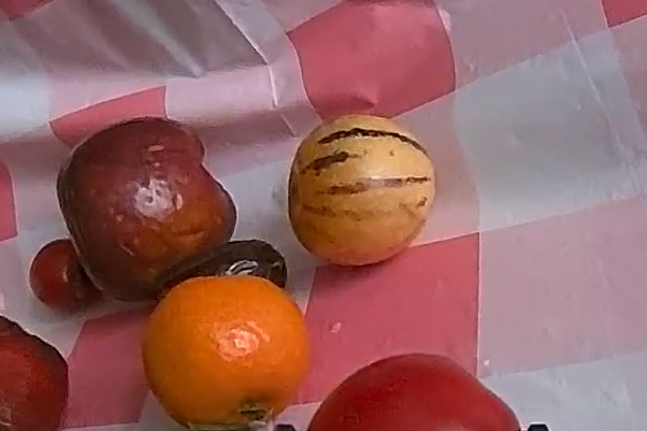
Question: Which one is closer up, the glossy dark red fruit near 62,285 or the yellow fruit near 361,184?
Answer: the yellow fruit

Question: Could you tell me the width of the yellow fruit near 361,184 in cm?
Answer: 4.3 centimeters

